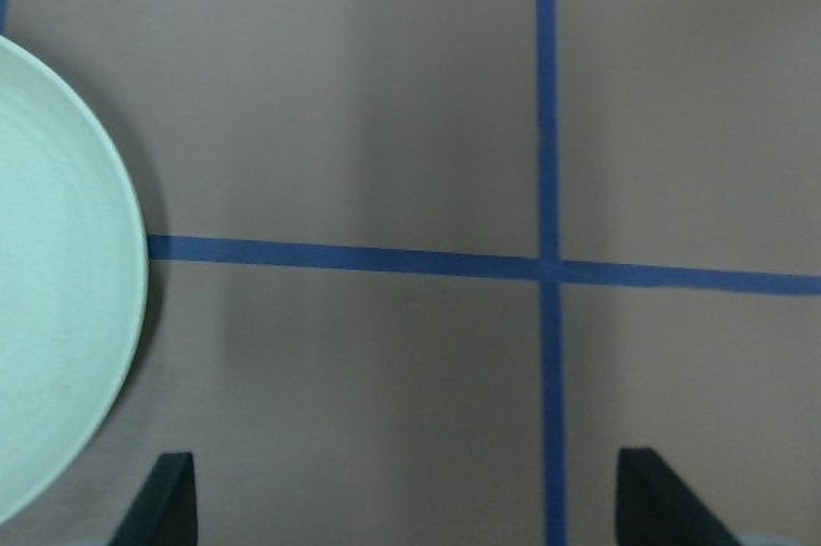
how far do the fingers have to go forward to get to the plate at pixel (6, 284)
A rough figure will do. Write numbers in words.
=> Four inches.
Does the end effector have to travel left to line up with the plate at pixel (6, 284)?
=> Yes.
